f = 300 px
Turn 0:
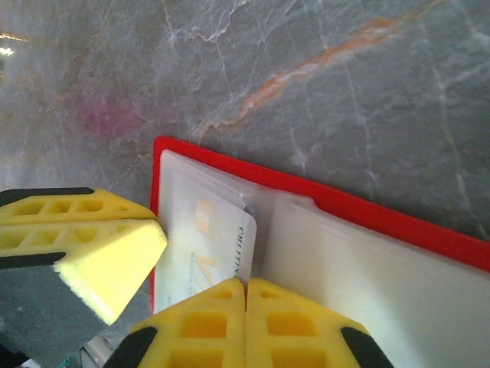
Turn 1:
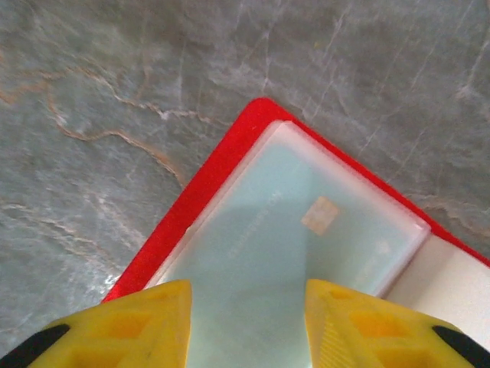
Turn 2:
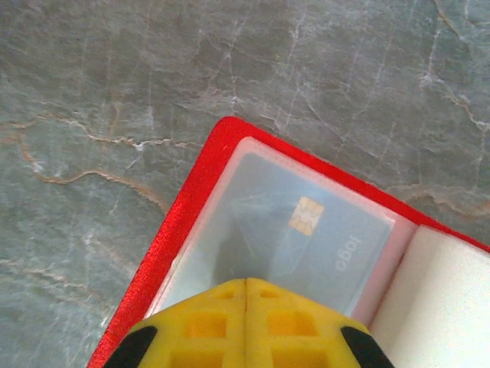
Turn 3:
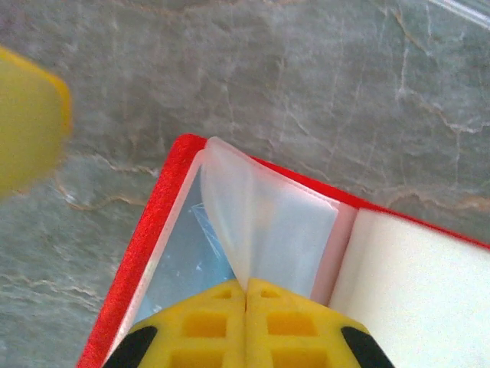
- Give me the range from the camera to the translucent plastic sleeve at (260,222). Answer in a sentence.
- That's 116 mm.
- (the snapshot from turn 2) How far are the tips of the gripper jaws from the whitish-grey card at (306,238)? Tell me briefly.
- Roughly 25 mm.
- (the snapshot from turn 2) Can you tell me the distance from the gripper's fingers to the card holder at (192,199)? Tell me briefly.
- 36 mm in a straight line.
